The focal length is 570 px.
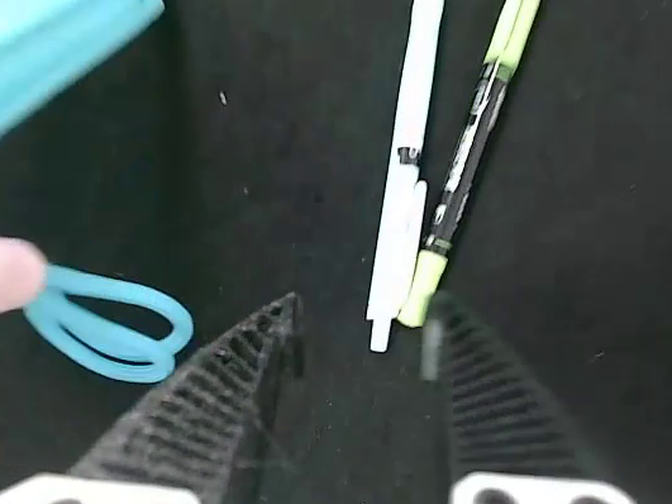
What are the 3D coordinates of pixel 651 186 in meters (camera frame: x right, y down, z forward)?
(0.116, -0.024, 0.210)

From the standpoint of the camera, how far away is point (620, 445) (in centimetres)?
20.2

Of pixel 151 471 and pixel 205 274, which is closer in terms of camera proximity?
pixel 151 471

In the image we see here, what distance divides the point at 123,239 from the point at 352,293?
0.281 feet

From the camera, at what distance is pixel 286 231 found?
0.211 meters

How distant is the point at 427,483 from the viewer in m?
0.201

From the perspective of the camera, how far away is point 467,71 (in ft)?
0.699

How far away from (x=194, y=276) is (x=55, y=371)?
5.9 centimetres

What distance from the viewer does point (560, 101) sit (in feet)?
0.698

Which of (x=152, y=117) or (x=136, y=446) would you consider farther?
(x=152, y=117)

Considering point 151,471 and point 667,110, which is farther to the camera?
point 667,110

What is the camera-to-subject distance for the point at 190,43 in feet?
0.711

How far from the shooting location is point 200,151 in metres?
0.214

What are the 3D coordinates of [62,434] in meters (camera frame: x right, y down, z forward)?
(-0.097, 0.065, 0.207)

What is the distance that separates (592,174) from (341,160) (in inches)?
3.66

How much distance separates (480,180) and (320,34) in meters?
0.081

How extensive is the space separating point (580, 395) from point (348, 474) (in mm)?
86

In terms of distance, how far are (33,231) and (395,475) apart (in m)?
0.156

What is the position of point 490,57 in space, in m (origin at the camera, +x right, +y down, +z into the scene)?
(0.057, -0.072, 0.210)

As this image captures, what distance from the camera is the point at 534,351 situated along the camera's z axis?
0.204m

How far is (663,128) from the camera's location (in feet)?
0.692
